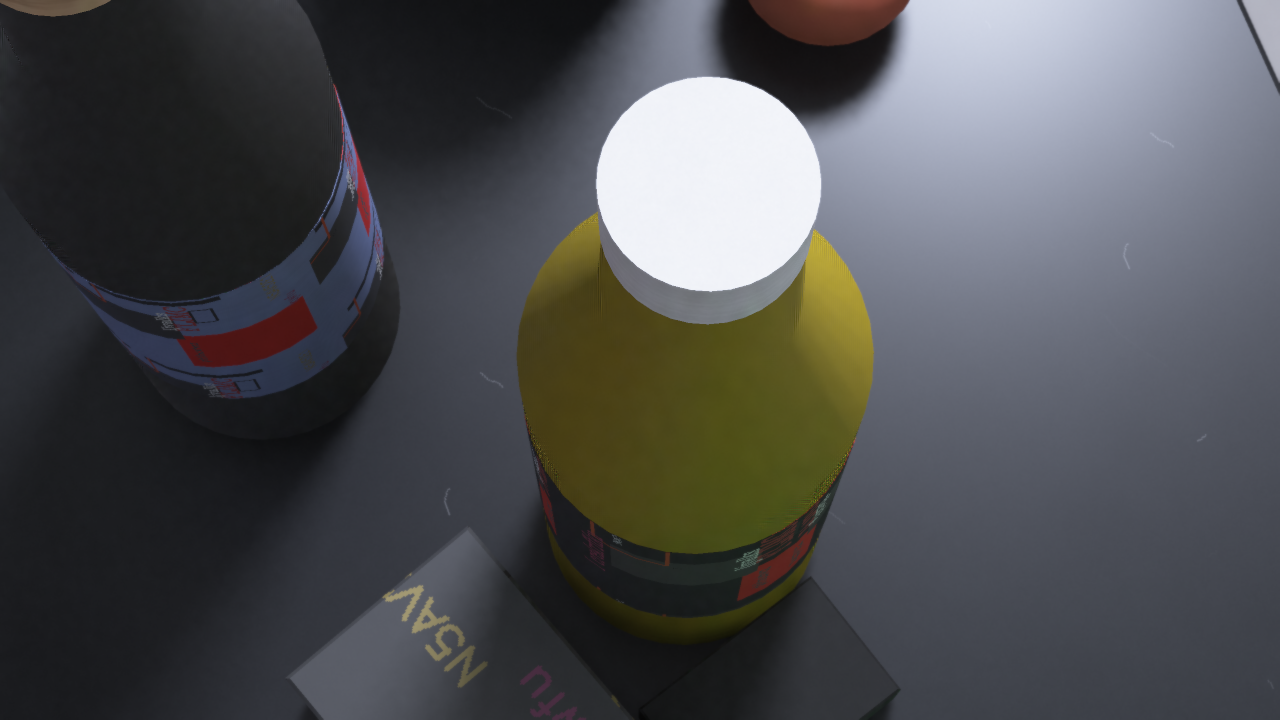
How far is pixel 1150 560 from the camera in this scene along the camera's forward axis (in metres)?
0.570

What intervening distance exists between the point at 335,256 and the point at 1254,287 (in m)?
0.216

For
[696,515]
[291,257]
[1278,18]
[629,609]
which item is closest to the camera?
[696,515]

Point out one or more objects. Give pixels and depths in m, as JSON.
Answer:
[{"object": "block", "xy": [782, 670], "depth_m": 0.546}]

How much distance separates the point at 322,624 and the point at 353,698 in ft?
0.147

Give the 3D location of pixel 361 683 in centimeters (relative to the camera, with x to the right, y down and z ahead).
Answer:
(-5.6, 6.5, 52.6)

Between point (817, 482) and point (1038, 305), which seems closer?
point (817, 482)

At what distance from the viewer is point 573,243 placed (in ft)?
1.415

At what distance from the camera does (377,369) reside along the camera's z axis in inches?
22.66

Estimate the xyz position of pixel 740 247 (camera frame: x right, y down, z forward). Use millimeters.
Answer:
(13, -15, 347)

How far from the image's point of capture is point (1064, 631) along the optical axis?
56.7cm

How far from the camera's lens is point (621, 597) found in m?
0.521

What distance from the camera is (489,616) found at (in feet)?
1.736

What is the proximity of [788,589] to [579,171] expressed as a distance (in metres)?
0.108

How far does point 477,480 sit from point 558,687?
66 millimetres

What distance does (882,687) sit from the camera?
0.546 meters

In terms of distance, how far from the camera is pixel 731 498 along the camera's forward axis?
1.394 ft

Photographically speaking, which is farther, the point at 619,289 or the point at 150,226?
the point at 150,226
